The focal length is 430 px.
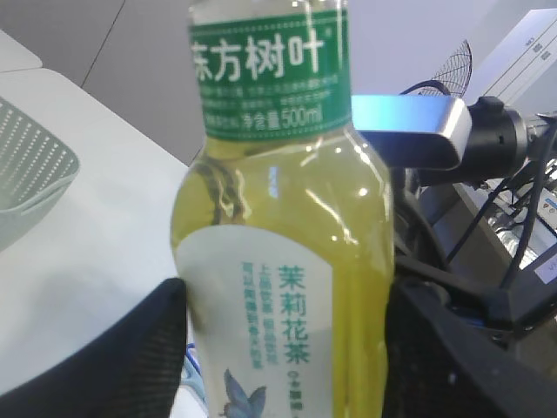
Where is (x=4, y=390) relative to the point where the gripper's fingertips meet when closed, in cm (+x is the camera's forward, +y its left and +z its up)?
(19.9, 20.6, -11.4)

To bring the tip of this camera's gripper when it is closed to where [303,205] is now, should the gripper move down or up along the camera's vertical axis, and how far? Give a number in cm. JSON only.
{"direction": "up", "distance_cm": 2.9}

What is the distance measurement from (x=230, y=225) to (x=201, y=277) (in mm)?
18

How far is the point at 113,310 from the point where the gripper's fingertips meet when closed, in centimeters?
36.5

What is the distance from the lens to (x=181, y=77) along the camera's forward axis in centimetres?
117.9

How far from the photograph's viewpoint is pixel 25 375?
0.337 m

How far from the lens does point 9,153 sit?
455mm

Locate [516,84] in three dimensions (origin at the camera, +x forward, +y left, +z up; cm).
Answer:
(244.7, -134.5, 62.3)

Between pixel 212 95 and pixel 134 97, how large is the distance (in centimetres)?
121.0

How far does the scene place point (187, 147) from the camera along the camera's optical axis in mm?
1271

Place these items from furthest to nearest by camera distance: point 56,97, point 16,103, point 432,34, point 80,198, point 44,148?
1. point 432,34
2. point 56,97
3. point 16,103
4. point 80,198
5. point 44,148

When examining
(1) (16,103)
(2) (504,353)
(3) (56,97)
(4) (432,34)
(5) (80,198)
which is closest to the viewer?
(2) (504,353)

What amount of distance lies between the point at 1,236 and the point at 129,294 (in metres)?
0.145

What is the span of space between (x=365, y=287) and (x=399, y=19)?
107.7 centimetres

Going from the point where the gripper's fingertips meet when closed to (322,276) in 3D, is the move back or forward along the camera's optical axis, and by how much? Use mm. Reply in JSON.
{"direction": "back", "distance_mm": 27}

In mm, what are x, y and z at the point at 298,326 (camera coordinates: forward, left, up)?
(98, -5, -30)

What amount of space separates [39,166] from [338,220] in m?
0.447

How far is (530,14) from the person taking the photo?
2500 millimetres

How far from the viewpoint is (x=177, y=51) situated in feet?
3.775

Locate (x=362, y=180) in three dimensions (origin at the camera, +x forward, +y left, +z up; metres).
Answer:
(0.096, -0.019, 0.003)

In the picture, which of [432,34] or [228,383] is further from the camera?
[432,34]

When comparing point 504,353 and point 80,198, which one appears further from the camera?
point 80,198

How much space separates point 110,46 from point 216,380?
1.219 m

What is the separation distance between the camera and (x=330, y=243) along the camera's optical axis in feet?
0.298

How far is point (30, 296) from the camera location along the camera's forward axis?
15.37 inches

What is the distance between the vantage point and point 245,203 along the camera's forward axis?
91 mm

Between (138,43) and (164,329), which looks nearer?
(164,329)
